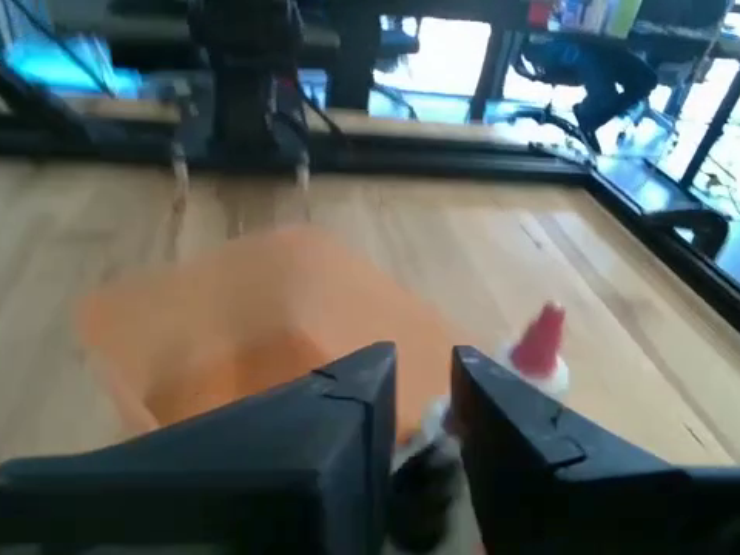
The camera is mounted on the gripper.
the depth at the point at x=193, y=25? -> 392 mm
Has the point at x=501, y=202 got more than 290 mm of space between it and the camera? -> yes
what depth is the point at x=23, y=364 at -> 262 mm
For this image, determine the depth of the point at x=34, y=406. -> 243 mm
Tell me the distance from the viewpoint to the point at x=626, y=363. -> 322 mm
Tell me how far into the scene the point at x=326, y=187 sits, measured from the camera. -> 469 mm
